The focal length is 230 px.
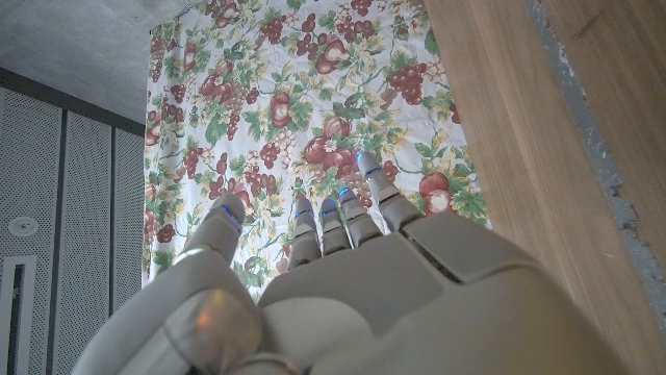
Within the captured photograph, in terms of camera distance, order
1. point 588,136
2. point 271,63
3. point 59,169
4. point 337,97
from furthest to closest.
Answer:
point 59,169 > point 271,63 > point 337,97 > point 588,136

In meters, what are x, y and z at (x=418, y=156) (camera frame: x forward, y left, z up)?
(0.474, -0.186, 0.067)

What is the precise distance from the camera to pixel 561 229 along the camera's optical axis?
240 millimetres

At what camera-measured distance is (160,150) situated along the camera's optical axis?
2.282ft

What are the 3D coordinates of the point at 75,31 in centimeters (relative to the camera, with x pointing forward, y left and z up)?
(86.8, 93.6, 54.9)

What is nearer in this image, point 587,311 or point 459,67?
point 587,311

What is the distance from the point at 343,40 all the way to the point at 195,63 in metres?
0.490

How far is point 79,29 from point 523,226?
1.428m

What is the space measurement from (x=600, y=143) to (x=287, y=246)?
47.4 centimetres

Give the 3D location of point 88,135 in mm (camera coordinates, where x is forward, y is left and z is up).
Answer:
(1169, 1196, 262)

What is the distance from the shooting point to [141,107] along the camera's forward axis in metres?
1.295

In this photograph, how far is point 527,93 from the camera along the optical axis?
0.808 feet

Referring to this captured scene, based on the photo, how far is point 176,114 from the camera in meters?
0.721

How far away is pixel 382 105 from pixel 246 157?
35.6 cm

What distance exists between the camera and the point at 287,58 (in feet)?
2.054

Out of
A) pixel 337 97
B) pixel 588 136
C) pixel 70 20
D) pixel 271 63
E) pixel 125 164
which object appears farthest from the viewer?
pixel 125 164

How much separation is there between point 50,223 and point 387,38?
1.442 meters

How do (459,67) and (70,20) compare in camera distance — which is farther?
(70,20)

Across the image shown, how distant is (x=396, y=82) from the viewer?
1.694 feet

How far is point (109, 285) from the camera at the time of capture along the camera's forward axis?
3.692ft

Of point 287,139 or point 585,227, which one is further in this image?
point 287,139

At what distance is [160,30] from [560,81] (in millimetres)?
1105

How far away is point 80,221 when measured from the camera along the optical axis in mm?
1072
